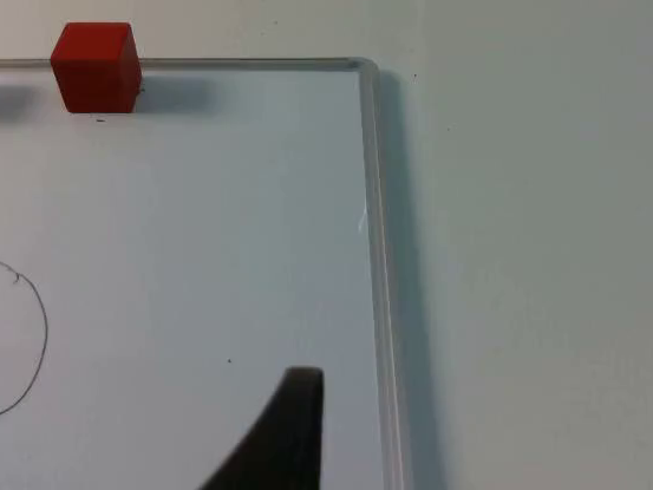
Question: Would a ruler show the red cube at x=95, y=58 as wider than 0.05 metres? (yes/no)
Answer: yes

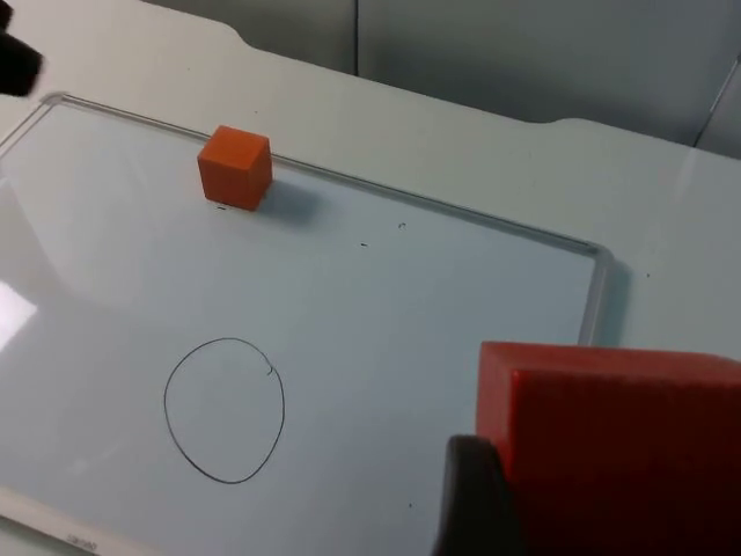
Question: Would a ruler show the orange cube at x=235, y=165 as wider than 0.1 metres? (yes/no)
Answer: no

